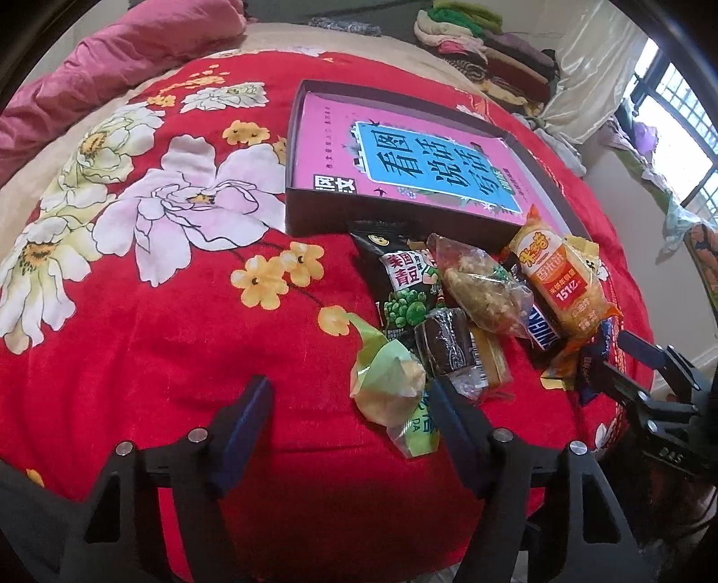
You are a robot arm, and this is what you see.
is there a green candy here
Answer:
Yes
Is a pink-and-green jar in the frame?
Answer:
No
